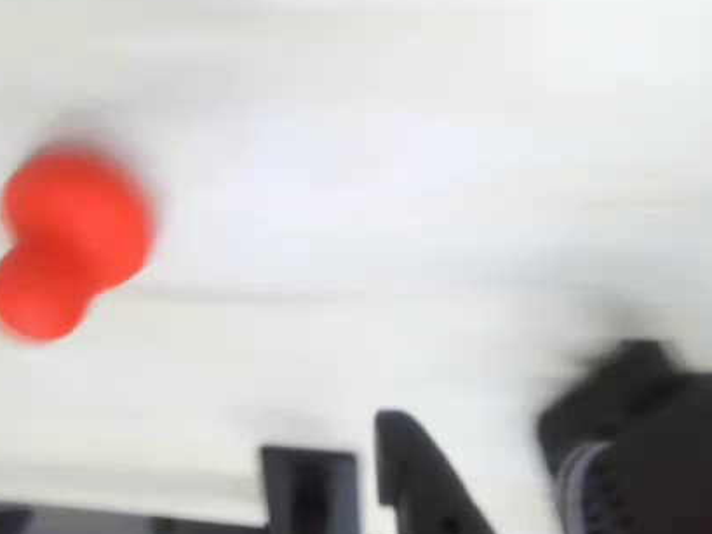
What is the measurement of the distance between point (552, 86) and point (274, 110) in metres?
0.092

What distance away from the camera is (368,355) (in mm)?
251

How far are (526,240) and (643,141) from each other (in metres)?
0.048

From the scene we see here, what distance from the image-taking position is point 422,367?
25.2 cm

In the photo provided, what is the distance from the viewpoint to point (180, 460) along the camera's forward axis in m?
0.279

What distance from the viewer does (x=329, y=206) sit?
22.4cm

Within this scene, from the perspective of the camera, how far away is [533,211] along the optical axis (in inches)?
8.83

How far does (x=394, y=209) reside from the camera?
0.736ft

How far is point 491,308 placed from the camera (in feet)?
0.787

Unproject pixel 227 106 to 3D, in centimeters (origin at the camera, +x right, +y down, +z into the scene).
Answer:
(-4.6, -5.7, 21.0)

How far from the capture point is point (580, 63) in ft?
0.674

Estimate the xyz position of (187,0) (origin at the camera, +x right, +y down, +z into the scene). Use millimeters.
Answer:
(-57, -90, 196)

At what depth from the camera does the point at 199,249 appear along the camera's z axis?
0.232 m

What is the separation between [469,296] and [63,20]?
179 mm

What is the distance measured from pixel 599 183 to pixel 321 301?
0.106 meters

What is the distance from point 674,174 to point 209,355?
18.3 centimetres

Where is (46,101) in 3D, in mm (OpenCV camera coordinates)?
(-114, -61, 207)

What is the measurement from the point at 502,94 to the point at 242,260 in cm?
11.0
